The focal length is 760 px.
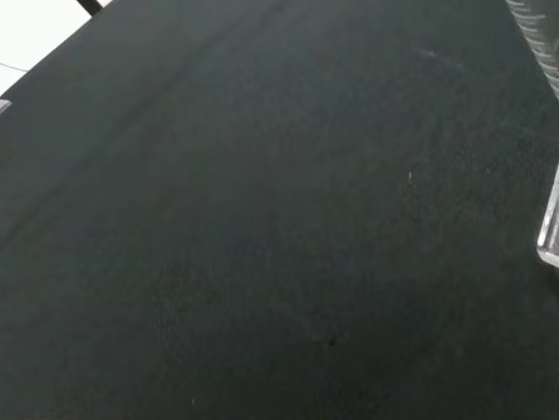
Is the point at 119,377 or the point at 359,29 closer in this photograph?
the point at 119,377

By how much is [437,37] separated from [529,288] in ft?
0.449

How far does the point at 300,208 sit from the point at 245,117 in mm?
86

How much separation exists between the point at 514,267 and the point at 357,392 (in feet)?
0.153

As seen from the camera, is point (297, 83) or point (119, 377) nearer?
point (119, 377)

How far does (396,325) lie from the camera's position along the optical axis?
0.184 m

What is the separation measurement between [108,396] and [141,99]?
211mm

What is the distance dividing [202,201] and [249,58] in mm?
108

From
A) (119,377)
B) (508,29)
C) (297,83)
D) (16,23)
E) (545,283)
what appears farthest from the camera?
(16,23)

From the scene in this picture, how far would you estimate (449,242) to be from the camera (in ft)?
0.640

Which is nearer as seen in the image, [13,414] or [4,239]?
[13,414]

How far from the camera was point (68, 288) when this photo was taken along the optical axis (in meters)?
0.291

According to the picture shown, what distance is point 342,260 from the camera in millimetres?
213

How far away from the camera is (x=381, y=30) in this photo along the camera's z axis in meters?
0.310

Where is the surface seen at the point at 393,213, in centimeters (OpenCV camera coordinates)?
(3.3, 0.1, 21.7)

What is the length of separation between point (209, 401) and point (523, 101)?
0.123 metres

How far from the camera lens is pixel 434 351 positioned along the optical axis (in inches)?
6.74

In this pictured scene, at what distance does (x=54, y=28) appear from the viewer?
2.360 metres

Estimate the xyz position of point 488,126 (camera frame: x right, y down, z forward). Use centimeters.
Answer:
(6.1, -2.5, 22.3)

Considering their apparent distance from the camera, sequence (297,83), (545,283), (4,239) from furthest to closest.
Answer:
(4,239) → (297,83) → (545,283)

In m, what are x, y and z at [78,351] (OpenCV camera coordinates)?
(-0.065, 0.046, 0.255)

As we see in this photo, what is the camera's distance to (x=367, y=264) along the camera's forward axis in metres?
0.206

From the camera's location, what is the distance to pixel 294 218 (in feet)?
0.797
